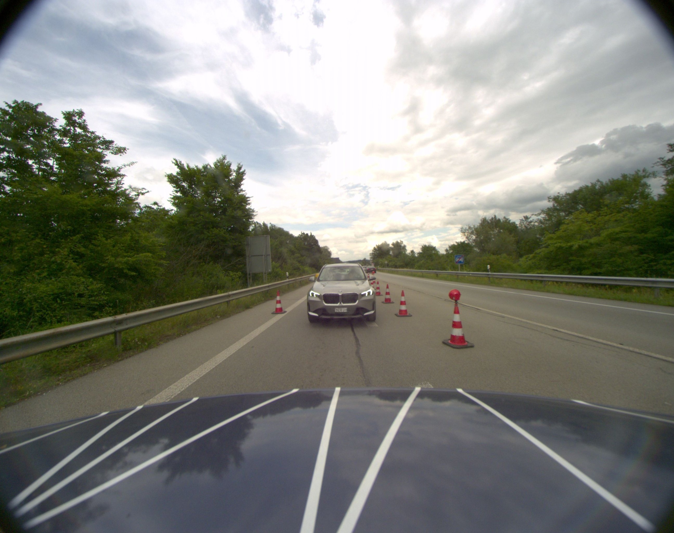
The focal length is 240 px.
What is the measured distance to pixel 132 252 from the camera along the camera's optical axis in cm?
752

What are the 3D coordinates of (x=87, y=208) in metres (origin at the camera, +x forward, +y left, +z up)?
(6.47, 6.86, 1.65)

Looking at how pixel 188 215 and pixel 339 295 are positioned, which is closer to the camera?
pixel 339 295

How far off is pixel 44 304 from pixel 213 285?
7.67 metres

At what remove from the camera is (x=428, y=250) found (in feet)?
204

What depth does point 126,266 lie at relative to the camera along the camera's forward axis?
6.41 metres

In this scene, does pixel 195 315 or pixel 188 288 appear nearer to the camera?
pixel 195 315

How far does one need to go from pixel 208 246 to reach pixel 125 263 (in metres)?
7.98

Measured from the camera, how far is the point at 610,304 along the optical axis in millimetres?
8315

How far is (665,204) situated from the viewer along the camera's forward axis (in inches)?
512

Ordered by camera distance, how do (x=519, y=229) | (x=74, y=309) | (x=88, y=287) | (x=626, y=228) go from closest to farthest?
(x=74, y=309)
(x=88, y=287)
(x=626, y=228)
(x=519, y=229)

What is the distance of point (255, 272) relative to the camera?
1571 centimetres

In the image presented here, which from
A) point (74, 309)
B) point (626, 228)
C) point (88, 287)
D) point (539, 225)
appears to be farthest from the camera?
point (539, 225)

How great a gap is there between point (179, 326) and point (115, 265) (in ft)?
7.53

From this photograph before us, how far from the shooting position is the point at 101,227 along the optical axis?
305 inches

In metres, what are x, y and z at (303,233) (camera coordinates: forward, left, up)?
(50.86, 7.59, 7.74)

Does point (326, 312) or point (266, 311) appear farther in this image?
point (266, 311)

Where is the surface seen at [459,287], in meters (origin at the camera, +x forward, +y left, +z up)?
(15.50, -7.95, -1.17)

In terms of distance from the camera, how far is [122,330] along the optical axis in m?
4.56

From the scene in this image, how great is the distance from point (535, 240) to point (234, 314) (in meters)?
65.0

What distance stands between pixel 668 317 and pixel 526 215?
70686mm

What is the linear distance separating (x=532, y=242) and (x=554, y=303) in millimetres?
56700

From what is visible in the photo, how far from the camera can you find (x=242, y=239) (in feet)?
49.5
